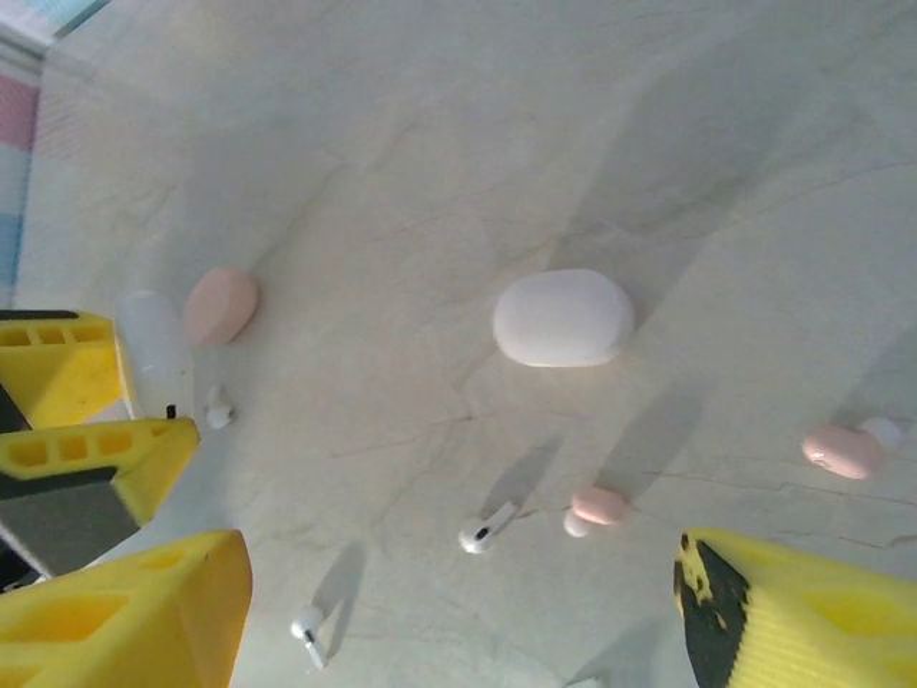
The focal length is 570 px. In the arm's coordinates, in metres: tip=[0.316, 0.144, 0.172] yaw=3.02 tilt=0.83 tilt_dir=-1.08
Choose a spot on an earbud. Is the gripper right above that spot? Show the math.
Earbud: pixel (485, 533)
Where the gripper would land: (674, 495)
Error right in the image ≈ -0.083 m
Error up in the image ≈ -0.018 m
Image right, in the arm's axes = (cos(yaw), sin(yaw)) = (cos(3.02), sin(3.02)) = (-0.993, 0.121)
Image up, in the arm's axes = (-sin(yaw), cos(yaw)) = (-0.121, -0.993)
Move = error right * image right + error up * image up = -0.083 * (-0.993, 0.121) + (-0.018) * (-0.121, -0.993) = (0.085, 0.008) m
Target = tip + move = (0.316, 0.144) + (0.085, 0.008) = (0.401, 0.152) m
Distance to move = sqrt(0.085^2 + 0.008^2) = 0.085 m
Lined up (within 0.02 m)? 0.085 >= 0.02, so no
